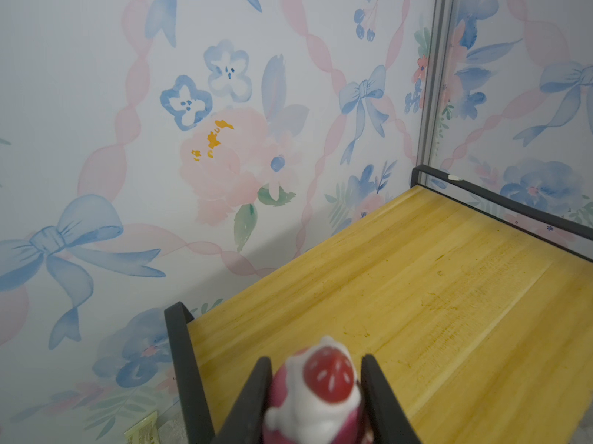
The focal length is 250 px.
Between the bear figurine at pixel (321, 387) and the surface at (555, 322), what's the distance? 0.192 meters
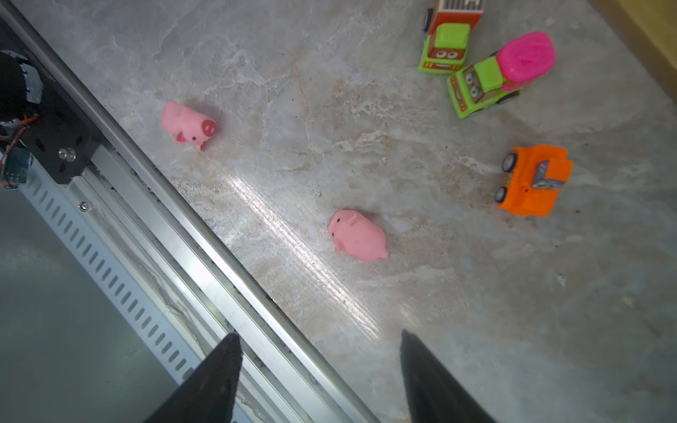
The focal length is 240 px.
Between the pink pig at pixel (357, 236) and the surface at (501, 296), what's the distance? 0.122 meters
